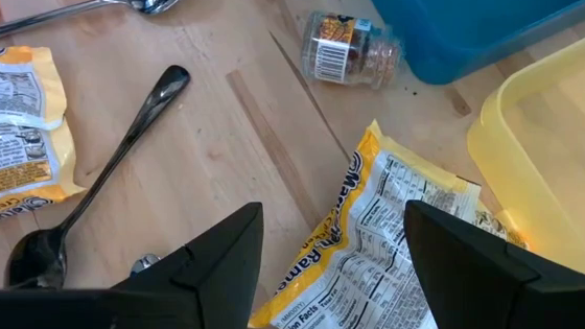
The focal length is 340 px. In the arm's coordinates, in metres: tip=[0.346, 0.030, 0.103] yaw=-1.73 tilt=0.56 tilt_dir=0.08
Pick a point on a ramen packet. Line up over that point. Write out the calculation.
Ramen packet: pixel (25, 155)
Where the gripper would land: (349, 222)
Gap right in the picture ≈ -0.202 m
Gap up in the picture ≈ 0.040 m
Picture right, in the arm's axes = (cos(yaw), sin(yaw)) = (cos(-1.73), sin(-1.73)) = (-0.159, -0.987)
Picture up, in the arm's axes = (-sin(yaw), cos(yaw)) = (0.987, -0.159)
Move = gap right · picture right + gap up · picture up = -0.202 · (-0.159, -0.987) + 0.040 · (0.987, -0.159) = (0.072, 0.193) m
Goal = tip + move = (0.346, 0.030) + (0.072, 0.193) = (0.418, 0.223) m
Distance to move = √(0.072² + 0.193²) = 0.206 m
Already lined up (within 0.02 m)? 0.206 ≥ 0.02, so no
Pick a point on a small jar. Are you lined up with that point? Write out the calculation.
Small jar: pixel (353, 50)
Where the gripper would land: (349, 222)
Gap right in the picture ≈ 0.004 m
Gap up in the picture ≈ 0.098 m
Picture right, in the arm's axes = (cos(yaw), sin(yaw)) = (cos(-1.73), sin(-1.73)) = (-0.159, -0.987)
Picture up, in the arm's axes = (-sin(yaw), cos(yaw)) = (0.987, -0.159)
Move = gap right · picture right + gap up · picture up = 0.004 · (-0.159, -0.987) + 0.098 · (0.987, -0.159) = (0.096, -0.020) m
Goal = tip + move = (0.346, 0.030) + (0.096, -0.020) = (0.442, 0.010) m
Distance to move = √(0.096² + (-0.020)²) = 0.098 m
Lined up (within 0.02 m)? 0.098 ≥ 0.02, so no
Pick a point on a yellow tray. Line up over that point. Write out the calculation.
Yellow tray: pixel (557, 132)
Where the gripper would land: (349, 222)
Gap right in the picture ≈ 0.133 m
Gap up in the picture ≈ 0.058 m
Picture right, in the arm's axes = (cos(yaw), sin(yaw)) = (cos(-1.73), sin(-1.73)) = (-0.159, -0.987)
Picture up, in the arm's axes = (-sin(yaw), cos(yaw)) = (0.987, -0.159)
Move = gap right · picture right + gap up · picture up = 0.133 · (-0.159, -0.987) + 0.058 · (0.987, -0.159) = (0.036, -0.140) m
Goal = tip + move = (0.346, 0.030) + (0.036, -0.140) = (0.382, -0.110) m
Distance to move = √(0.036² + (-0.140)²) = 0.145 m
Already lined up (within 0.02 m)? 0.145 ≥ 0.02, so no
